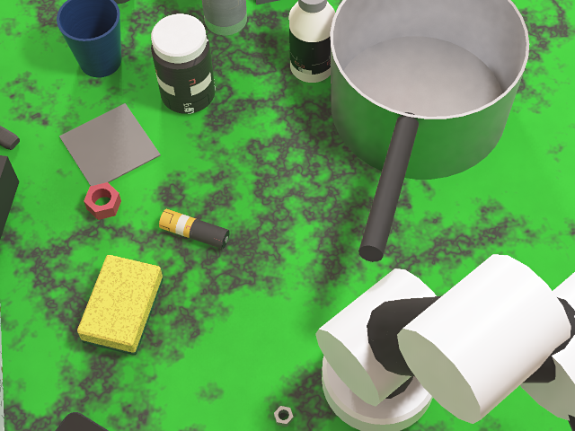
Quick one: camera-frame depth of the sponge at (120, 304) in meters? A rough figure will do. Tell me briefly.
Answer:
Depth: 1.00m.
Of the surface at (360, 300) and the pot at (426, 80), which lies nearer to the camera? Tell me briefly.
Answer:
The surface at (360, 300) is closer to the camera.
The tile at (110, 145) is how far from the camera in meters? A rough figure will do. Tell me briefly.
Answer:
About 1.12m.
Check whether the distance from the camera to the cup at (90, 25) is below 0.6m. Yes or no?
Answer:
no
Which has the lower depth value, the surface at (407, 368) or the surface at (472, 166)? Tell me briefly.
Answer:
The surface at (407, 368), by the look of it.
